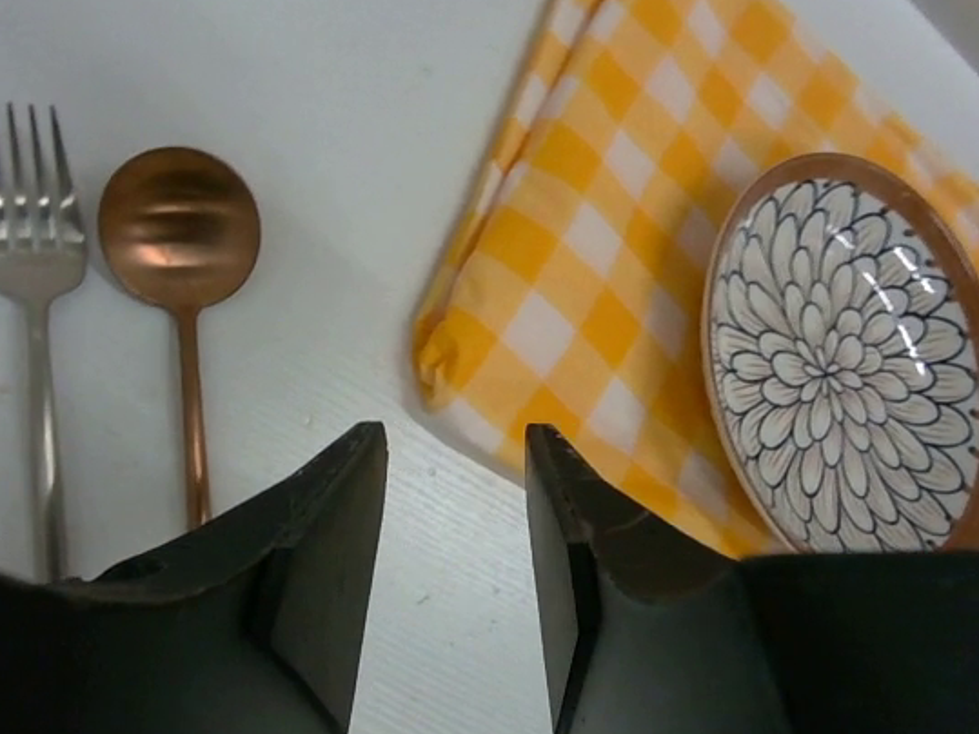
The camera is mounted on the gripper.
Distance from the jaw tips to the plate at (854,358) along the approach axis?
143 mm
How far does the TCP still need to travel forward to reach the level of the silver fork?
84 mm
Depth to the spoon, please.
215 mm
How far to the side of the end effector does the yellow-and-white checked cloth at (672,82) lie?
91 mm right
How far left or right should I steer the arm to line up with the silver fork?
133 mm left
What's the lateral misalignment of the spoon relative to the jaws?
89 mm left
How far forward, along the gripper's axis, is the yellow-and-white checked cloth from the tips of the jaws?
229 mm
